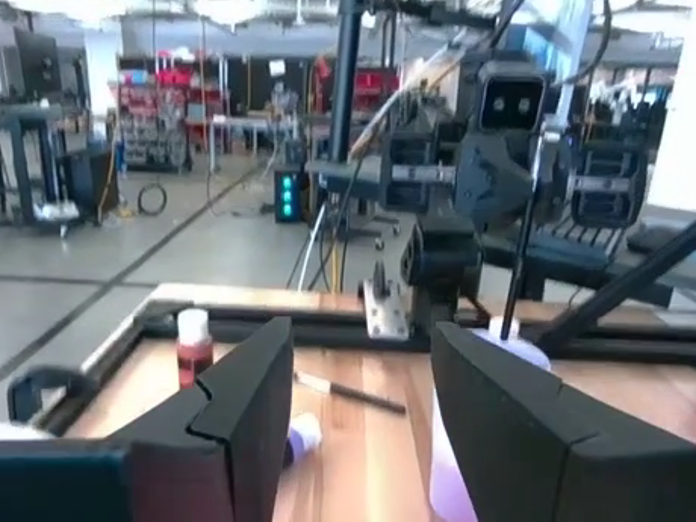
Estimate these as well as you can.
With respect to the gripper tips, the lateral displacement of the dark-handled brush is 1.1 centimetres left.
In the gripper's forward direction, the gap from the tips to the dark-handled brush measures 35.0 centimetres.
